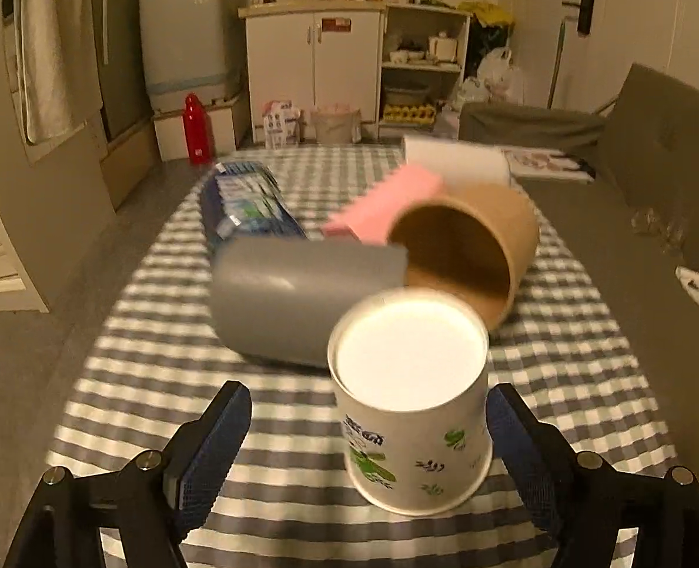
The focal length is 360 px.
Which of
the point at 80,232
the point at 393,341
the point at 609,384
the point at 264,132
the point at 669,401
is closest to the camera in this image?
the point at 393,341

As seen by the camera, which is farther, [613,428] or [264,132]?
[264,132]

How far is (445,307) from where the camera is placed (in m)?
0.139

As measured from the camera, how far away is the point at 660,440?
14.7cm

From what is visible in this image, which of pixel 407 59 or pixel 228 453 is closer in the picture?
pixel 228 453

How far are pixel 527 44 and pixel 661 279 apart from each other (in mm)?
1626

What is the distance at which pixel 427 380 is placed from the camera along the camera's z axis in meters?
0.116

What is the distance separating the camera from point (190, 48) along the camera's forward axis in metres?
1.421

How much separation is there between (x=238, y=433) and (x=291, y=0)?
94.30 inches

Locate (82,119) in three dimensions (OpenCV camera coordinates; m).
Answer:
(-1.026, -0.630, 0.993)

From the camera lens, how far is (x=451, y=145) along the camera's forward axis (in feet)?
1.016

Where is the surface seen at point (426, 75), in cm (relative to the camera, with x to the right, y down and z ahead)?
(44.6, -125.5, 188.0)

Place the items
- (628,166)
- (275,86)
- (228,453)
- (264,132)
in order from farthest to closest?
(264,132), (275,86), (628,166), (228,453)

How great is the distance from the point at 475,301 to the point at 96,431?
266 mm

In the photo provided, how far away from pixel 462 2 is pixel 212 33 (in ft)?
4.735

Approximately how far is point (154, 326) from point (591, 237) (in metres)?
0.847

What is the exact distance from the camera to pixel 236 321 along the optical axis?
179 mm

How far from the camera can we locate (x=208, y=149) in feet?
5.711

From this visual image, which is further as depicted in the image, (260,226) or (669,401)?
(669,401)

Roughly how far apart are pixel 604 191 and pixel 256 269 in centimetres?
112.7

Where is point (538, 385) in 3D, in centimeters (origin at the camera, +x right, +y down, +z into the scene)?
(11.5, 6.2, 19.3)

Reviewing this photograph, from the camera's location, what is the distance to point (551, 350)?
21.2 cm

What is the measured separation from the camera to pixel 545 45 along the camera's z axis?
134.9cm
